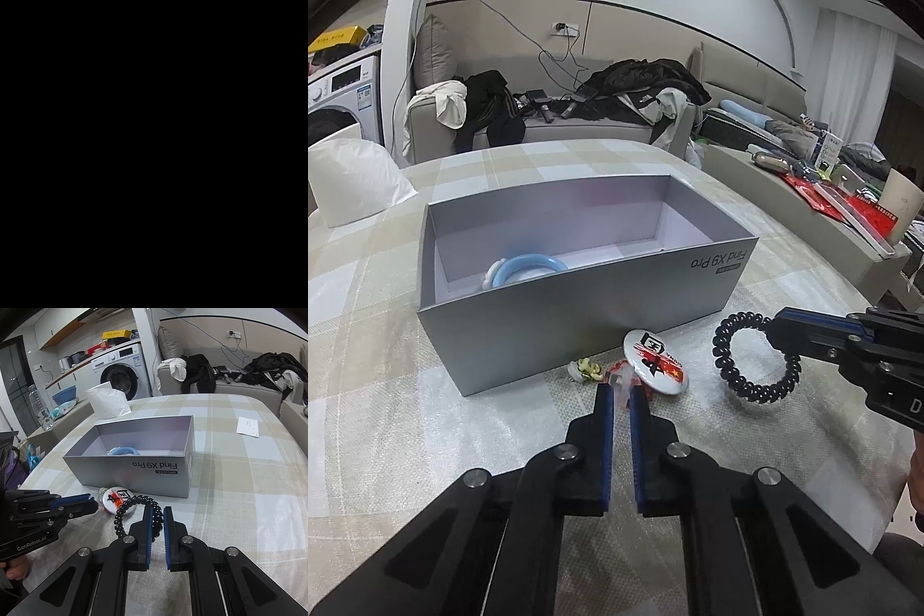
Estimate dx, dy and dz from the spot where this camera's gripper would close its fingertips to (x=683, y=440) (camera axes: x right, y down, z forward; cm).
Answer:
(3.3, 2.3, 0.2)

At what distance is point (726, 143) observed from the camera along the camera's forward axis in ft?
5.549

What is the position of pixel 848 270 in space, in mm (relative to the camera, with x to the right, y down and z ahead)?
(294, -52, 281)

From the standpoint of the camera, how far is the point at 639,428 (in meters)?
0.087

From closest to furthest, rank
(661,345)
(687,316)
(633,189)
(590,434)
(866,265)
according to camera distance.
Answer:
(590,434), (661,345), (687,316), (633,189), (866,265)

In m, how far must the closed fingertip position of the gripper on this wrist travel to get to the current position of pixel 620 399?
0.008

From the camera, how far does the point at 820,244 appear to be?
31.2cm

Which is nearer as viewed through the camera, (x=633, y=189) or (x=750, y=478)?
(x=750, y=478)

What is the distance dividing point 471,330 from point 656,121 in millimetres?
1465

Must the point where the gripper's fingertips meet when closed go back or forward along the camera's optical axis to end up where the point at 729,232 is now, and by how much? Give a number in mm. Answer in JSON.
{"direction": "forward", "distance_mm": 49}

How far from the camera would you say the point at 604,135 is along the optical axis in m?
1.143

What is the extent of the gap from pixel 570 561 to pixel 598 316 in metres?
0.112

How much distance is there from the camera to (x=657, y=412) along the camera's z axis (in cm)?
14.0

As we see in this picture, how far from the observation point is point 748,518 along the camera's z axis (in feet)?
0.187

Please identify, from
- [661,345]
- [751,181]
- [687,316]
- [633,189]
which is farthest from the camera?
[751,181]

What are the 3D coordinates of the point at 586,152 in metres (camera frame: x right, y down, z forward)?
(-0.050, -0.260, 0.439)

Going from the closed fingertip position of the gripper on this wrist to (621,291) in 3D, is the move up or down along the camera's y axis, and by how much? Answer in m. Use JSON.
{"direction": "up", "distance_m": 0.049}

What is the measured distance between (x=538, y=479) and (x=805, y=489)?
144mm

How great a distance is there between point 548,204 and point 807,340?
6.86 inches

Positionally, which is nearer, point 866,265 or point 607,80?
point 866,265

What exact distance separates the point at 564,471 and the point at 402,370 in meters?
0.126

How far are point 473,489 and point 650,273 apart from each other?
0.111 m

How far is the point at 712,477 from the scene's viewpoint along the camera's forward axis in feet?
0.206

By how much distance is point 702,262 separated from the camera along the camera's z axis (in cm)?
14.8

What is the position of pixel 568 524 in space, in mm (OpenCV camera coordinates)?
(-20, 89, 95)

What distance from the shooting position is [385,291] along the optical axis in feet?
0.558

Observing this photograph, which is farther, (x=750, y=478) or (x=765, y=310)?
(x=765, y=310)
